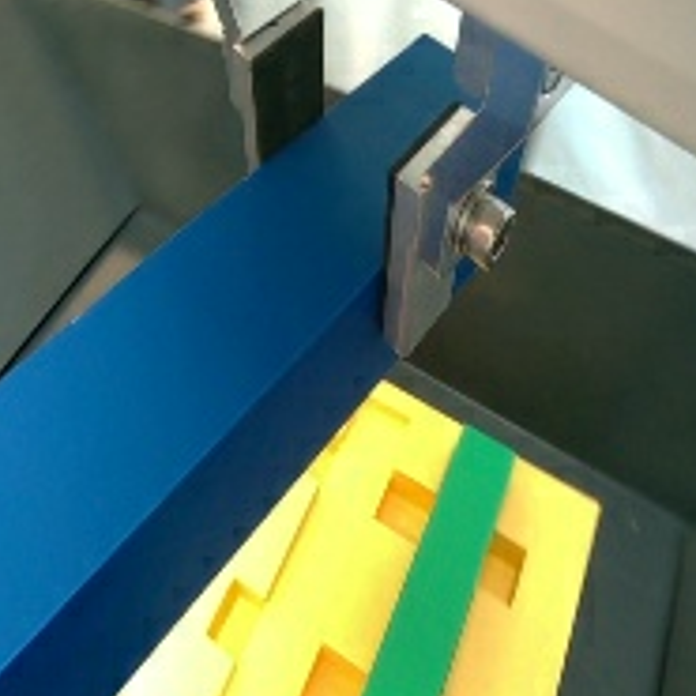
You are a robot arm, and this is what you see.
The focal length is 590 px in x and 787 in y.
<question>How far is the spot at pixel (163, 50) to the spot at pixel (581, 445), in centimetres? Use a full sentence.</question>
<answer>The distance of the spot at pixel (163, 50) from the spot at pixel (581, 445) is about 41.8 centimetres.</answer>
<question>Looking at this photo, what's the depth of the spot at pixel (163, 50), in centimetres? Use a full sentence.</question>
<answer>The spot at pixel (163, 50) lies at roughly 48.8 centimetres from the camera.</answer>
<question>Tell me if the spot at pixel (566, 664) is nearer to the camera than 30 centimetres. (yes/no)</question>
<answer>no</answer>
